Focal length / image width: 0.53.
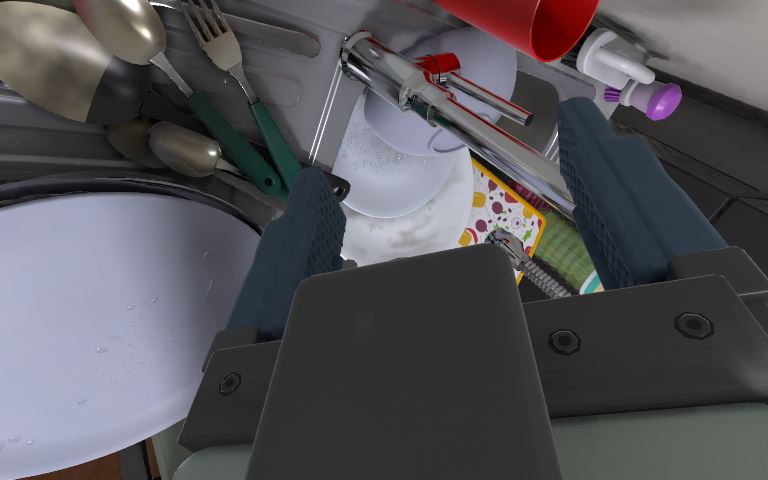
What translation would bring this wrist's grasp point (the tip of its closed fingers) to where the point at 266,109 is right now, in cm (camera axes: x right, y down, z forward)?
(-11.1, -7.4, 16.5)

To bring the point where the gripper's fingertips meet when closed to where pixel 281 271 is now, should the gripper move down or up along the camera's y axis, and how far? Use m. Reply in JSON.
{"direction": "down", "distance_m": 0.036}

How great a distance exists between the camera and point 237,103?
1.092 feet

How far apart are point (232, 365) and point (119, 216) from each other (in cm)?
22.5

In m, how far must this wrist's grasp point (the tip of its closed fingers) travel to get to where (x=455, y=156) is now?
0.439

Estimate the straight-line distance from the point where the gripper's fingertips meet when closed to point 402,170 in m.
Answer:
0.405

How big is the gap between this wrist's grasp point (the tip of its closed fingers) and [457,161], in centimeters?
46.3

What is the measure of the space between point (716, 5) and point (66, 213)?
0.424m

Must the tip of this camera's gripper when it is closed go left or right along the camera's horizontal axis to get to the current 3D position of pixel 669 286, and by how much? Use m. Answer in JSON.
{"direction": "right", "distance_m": 0.025}

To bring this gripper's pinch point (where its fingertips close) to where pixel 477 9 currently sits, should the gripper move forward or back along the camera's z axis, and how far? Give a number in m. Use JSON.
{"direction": "forward", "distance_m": 0.154}

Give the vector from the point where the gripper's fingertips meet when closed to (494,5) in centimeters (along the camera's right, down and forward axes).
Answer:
(5.8, -13.8, 13.8)

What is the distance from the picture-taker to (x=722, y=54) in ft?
1.361

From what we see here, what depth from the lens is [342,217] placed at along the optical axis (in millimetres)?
167

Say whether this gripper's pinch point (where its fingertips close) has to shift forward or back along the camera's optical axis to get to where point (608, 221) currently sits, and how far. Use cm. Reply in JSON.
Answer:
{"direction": "back", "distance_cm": 6.0}

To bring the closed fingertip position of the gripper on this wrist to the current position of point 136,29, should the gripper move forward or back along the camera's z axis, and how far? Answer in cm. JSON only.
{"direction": "forward", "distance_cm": 10.4}

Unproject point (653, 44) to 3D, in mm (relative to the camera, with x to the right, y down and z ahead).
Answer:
(355, -257, 546)

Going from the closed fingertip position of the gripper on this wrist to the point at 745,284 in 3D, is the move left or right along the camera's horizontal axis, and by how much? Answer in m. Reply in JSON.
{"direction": "right", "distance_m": 0.041}

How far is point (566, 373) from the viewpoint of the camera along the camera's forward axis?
61mm

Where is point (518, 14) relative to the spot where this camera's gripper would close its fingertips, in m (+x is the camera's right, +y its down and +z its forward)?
(0.070, -0.124, 0.123)

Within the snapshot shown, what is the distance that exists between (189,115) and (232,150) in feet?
0.125
